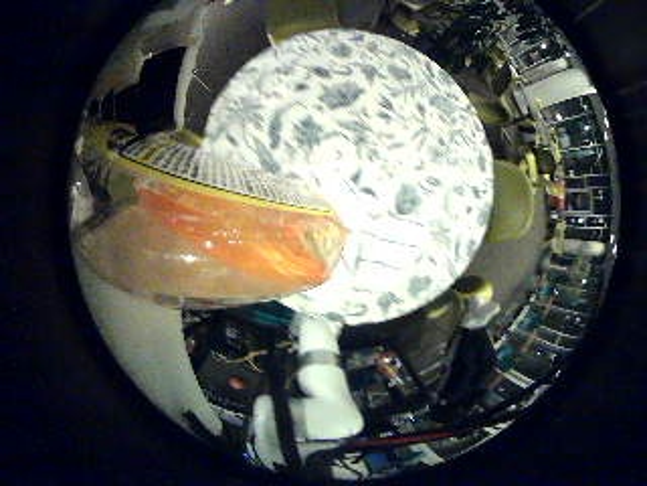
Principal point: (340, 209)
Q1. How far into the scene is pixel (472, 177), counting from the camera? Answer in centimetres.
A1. The camera is 40.8 centimetres from pixel (472, 177).

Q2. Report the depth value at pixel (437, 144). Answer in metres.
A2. I'd say 0.386 metres.

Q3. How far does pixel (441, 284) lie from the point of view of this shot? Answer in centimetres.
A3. The depth is 37.9 centimetres.

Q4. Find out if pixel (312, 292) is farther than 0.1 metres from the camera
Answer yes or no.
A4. yes

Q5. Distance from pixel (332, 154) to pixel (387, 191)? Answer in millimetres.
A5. Around 152 millimetres, point to point.

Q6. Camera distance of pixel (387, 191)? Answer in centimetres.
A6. Around 35.2 centimetres.

